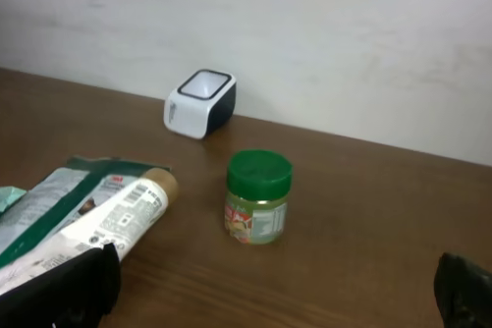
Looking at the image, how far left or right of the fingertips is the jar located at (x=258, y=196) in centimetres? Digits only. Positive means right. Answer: -1.1
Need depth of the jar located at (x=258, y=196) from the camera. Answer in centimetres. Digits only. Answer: 30.7
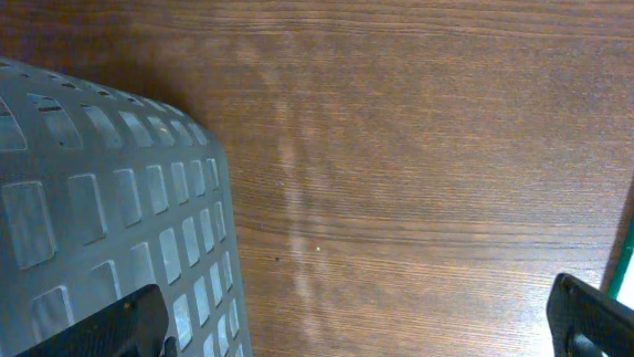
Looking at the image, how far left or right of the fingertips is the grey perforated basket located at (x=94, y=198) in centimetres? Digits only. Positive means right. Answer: -10.0
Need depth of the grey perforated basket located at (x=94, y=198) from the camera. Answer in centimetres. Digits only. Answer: 14.2
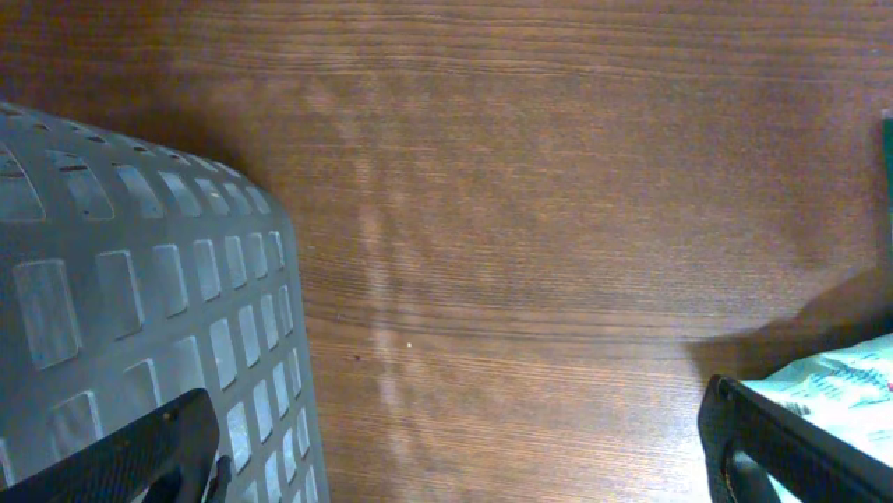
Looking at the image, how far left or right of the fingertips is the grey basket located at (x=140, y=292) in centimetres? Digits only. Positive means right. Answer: -9.8
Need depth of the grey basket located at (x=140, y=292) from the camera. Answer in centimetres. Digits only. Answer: 14.4
